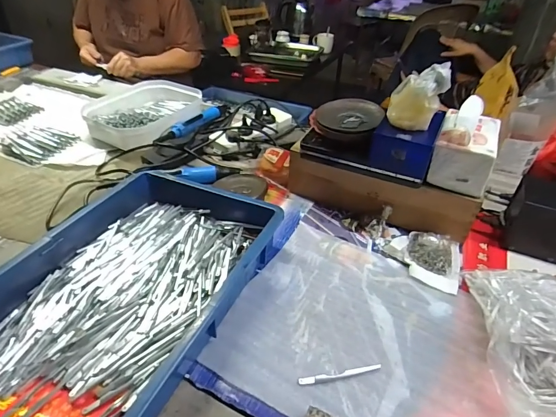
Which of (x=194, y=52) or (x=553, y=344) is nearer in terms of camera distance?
(x=553, y=344)

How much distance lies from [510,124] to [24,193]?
1049mm

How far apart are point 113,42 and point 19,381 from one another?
1269mm

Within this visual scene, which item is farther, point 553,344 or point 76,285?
point 76,285

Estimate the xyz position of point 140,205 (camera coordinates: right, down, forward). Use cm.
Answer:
(-25.1, -0.5, 67.9)

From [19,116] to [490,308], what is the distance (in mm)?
1195

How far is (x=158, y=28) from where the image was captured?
1.309 meters

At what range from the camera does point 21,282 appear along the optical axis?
506 mm

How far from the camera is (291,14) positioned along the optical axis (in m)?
2.301

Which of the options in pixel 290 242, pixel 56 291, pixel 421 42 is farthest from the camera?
pixel 421 42

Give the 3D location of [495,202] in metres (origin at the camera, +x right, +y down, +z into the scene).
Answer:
(0.445, -0.012, 0.760)

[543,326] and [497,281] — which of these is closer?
[543,326]

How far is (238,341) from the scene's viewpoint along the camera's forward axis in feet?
1.584

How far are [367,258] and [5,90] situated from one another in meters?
1.195

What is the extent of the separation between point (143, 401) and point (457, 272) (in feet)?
1.628

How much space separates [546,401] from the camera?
43.0cm

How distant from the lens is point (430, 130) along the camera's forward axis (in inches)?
23.36

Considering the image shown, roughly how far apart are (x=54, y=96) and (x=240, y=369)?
108.6 centimetres

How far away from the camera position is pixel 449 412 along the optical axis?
42.1 cm

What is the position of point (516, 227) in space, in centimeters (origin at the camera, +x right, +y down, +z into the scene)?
(48.3, 3.8, 75.1)

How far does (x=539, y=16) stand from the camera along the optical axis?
1758 millimetres

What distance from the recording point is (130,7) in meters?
1.285

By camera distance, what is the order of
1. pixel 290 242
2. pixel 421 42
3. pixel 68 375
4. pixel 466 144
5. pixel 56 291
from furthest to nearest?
pixel 421 42 > pixel 290 242 > pixel 466 144 > pixel 56 291 > pixel 68 375
